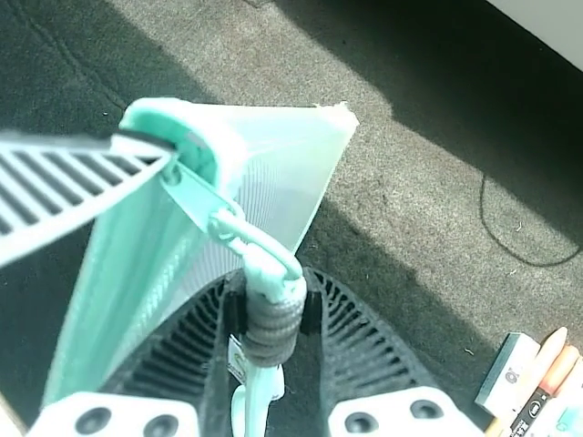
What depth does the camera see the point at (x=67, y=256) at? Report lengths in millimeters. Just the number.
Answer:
306
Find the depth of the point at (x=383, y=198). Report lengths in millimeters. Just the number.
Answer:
335
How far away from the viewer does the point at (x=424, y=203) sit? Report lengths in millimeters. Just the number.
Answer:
335
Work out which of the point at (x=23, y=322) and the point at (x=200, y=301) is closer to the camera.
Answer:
point at (x=200, y=301)
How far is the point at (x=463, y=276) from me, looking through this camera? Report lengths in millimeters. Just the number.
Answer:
322
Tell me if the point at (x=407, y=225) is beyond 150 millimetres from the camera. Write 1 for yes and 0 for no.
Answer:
1
